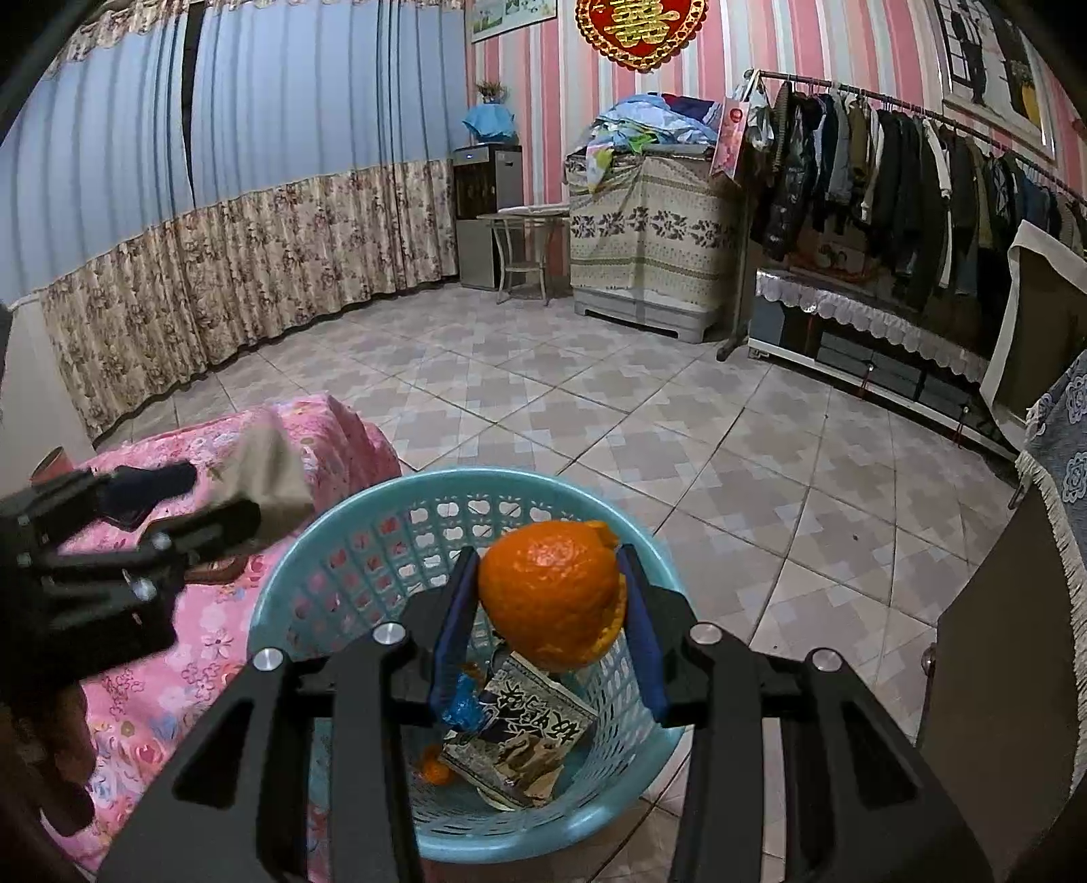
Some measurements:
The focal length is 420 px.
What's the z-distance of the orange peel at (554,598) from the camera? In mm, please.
94mm

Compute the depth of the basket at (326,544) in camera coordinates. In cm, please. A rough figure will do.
25cm

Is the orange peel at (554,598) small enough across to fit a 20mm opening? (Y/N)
N

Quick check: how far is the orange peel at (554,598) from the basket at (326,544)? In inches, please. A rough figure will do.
8in

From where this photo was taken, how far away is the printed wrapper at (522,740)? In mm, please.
268mm

